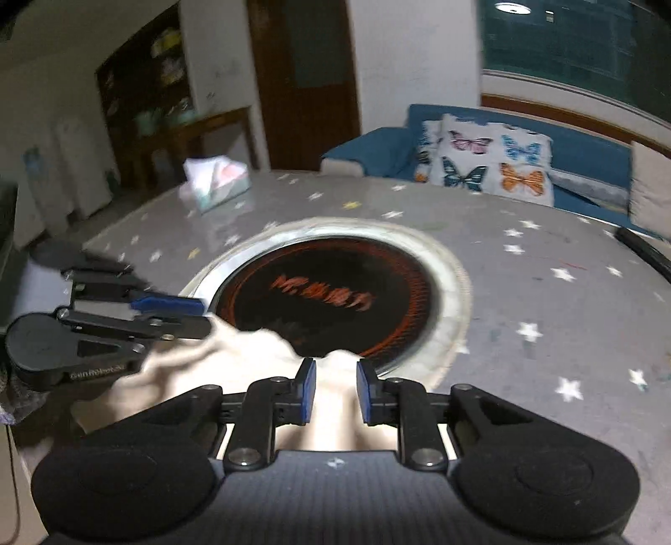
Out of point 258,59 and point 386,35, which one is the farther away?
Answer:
Point 258,59
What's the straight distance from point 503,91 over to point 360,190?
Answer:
6.3ft
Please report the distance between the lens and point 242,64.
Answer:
6.4ft
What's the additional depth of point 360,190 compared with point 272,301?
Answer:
0.7ft
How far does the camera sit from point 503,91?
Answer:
5.2ft
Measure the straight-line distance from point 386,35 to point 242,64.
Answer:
4.0ft
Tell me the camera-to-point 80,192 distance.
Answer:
9.5ft
